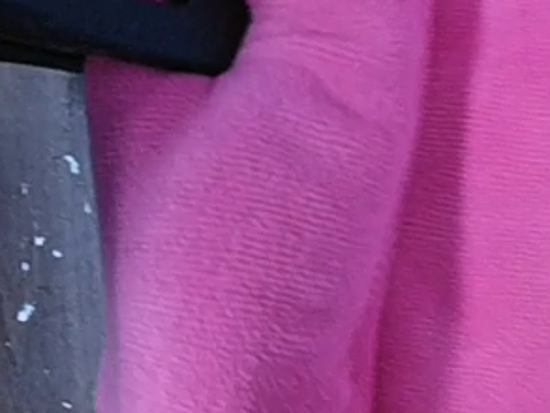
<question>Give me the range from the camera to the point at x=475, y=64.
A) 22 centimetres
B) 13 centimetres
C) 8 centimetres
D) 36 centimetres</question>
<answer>B</answer>
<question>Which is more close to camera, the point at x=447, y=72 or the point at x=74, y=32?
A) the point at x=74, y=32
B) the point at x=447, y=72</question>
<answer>A</answer>
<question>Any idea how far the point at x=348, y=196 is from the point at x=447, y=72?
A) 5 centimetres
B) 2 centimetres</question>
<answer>A</answer>
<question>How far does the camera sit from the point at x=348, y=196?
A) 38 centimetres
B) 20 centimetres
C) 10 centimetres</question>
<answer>C</answer>
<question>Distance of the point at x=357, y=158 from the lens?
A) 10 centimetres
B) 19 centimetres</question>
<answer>A</answer>
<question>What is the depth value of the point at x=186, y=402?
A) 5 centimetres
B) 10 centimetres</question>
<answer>B</answer>
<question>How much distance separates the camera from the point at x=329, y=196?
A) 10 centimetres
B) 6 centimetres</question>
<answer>A</answer>
